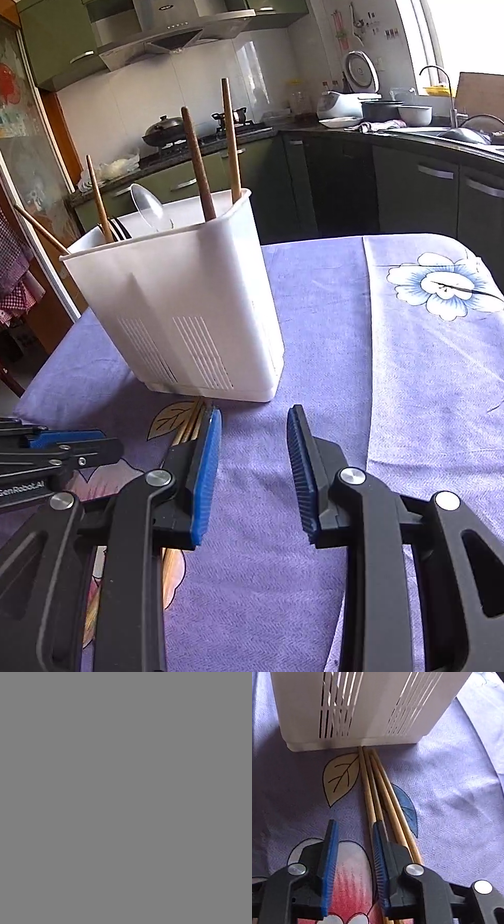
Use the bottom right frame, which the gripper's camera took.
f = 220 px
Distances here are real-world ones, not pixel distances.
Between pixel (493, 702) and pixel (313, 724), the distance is 0.281 meters.
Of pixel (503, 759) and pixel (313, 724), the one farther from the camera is pixel (503, 759).
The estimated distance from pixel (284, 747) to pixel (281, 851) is 0.089 meters.
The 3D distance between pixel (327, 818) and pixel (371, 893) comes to 0.067 meters.
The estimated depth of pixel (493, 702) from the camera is 0.290 meters.
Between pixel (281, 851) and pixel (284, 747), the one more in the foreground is pixel (281, 851).
